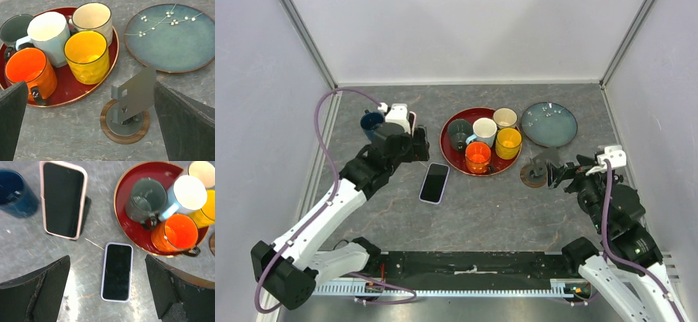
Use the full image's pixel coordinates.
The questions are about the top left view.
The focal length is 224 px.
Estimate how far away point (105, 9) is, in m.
0.504
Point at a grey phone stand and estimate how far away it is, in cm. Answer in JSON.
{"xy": [130, 101], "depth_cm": 35.1}
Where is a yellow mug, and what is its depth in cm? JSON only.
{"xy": [86, 55], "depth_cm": 51.3}
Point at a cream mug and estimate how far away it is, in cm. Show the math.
Location: (92, 18)
Edge pixels: (76, 9), (112, 28)
Size in the image = √((112 − 76)² + (28 − 9)²) = 41 px
Physical size ≈ 9.5 cm
Distance = focal length × physical size / size in the image = 224 × 9.5 / 41 = 51.9 cm
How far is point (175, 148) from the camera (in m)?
0.111
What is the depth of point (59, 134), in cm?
43.2
